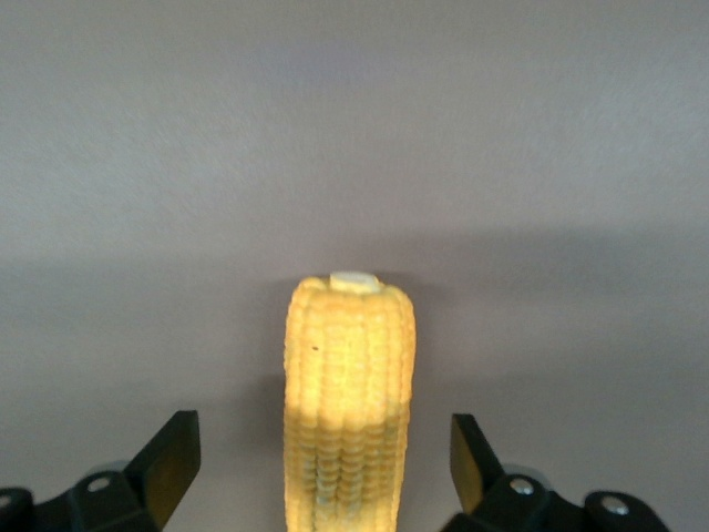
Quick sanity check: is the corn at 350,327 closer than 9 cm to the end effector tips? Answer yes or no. Yes.
